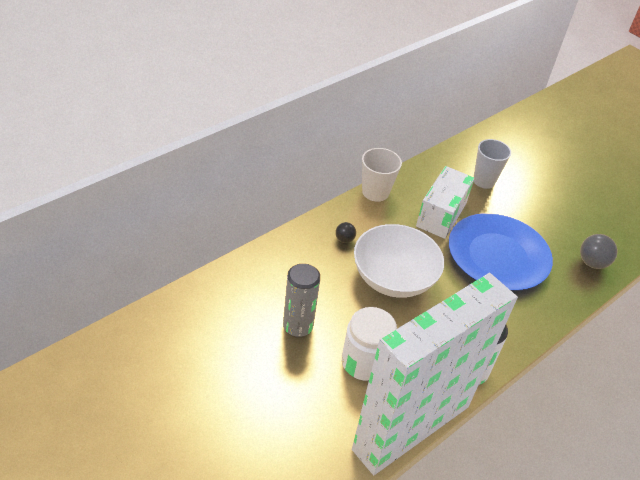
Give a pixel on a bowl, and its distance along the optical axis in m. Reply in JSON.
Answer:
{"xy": [398, 260], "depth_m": 1.394}

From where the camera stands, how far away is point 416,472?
1.846 metres

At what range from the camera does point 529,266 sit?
1.414 m

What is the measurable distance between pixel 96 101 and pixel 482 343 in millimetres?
2121

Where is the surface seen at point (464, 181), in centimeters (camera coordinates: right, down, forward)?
(28.4, -11.5, 146.5)

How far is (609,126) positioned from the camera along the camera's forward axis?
176.5 centimetres

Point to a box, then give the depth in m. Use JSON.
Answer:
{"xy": [444, 202], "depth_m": 1.417}

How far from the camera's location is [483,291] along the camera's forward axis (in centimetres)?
99.2

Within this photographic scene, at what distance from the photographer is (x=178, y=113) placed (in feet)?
9.006

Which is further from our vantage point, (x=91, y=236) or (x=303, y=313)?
(x=91, y=236)

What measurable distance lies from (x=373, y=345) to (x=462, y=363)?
0.162 meters

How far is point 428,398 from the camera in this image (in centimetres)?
102.6

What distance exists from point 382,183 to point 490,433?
84.3cm

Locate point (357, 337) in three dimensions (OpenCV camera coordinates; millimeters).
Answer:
(57, 149, 1143)

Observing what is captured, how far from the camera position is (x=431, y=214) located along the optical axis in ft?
4.688

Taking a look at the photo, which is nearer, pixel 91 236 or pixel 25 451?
pixel 25 451

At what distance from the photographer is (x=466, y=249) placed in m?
1.428

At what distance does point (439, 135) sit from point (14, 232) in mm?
1196

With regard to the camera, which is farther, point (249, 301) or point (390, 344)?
point (249, 301)
